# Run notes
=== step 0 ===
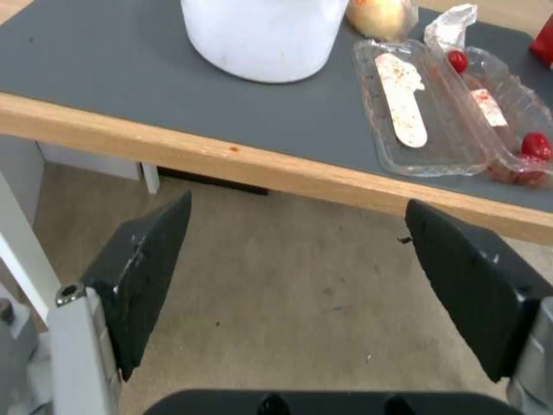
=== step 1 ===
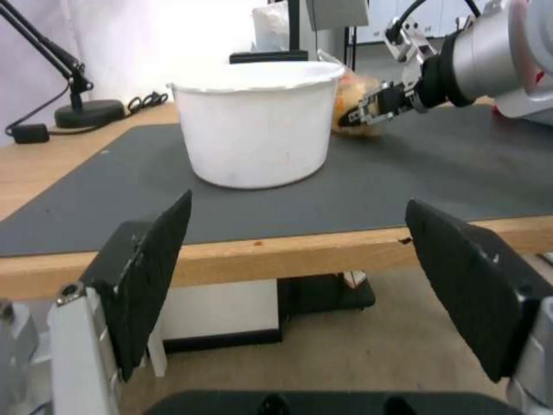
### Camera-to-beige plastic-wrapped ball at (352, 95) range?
454 mm

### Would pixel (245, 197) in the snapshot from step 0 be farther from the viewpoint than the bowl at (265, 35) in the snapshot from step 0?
Yes

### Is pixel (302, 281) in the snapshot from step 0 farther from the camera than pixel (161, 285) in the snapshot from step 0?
Yes

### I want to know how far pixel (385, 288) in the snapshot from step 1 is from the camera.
1362 mm

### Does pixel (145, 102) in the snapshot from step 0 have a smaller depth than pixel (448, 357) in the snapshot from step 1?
Yes

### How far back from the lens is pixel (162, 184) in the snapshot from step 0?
1211 mm

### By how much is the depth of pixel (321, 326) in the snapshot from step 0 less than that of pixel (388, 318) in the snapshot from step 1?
338 mm

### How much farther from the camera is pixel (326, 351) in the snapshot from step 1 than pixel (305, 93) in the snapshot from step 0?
784 mm

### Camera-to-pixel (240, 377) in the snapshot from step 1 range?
1057 mm

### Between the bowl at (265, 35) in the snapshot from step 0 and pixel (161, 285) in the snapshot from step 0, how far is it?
240 mm

